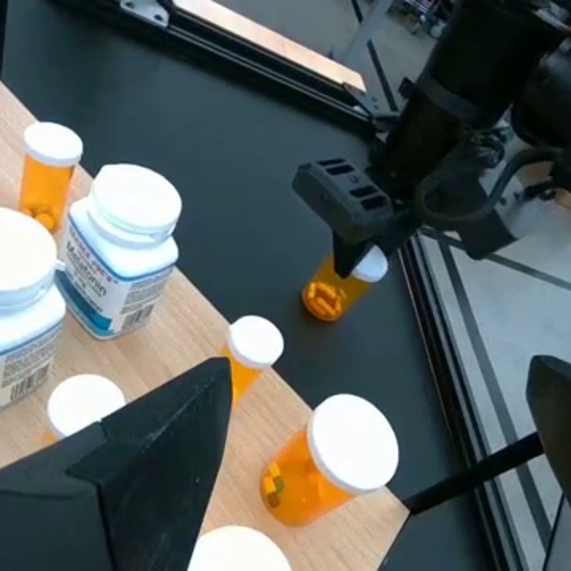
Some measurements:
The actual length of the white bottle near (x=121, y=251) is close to 9 centimetres.
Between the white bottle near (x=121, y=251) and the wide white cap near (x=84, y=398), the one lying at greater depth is the white bottle.
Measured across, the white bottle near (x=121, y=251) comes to 5 centimetres.
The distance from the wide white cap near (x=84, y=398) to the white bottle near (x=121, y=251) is 7 centimetres.
